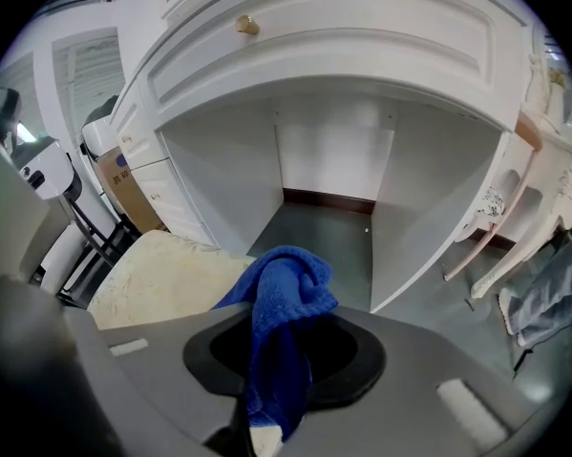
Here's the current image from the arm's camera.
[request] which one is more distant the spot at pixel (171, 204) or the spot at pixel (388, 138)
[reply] the spot at pixel (388, 138)
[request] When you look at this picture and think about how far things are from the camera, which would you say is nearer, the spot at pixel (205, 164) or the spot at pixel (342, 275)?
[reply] the spot at pixel (205, 164)
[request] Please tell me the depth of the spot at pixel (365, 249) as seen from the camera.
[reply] roughly 660 mm
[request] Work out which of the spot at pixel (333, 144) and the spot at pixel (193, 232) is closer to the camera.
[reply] the spot at pixel (193, 232)
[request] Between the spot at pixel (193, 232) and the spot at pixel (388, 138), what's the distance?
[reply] roughly 936 mm
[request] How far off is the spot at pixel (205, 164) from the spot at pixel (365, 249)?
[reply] roughly 758 mm
